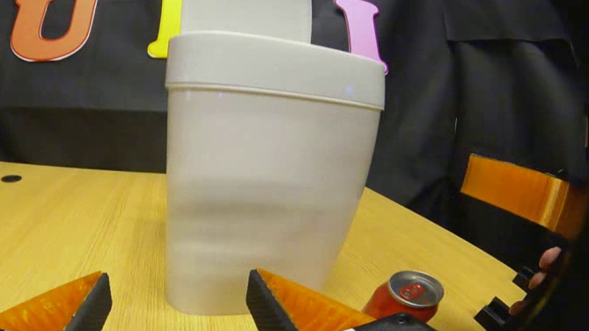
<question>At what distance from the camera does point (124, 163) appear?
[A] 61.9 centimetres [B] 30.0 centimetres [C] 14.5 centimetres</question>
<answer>A</answer>
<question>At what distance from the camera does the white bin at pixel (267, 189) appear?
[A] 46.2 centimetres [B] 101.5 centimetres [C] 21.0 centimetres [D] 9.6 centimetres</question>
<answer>C</answer>
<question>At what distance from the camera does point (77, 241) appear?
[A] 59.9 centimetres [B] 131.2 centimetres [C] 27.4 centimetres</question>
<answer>C</answer>
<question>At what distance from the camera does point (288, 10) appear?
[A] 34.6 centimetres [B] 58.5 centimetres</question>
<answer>A</answer>
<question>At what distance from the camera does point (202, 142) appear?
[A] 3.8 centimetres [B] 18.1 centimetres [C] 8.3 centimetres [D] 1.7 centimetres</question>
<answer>B</answer>
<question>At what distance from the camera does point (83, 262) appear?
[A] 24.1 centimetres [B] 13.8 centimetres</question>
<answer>A</answer>
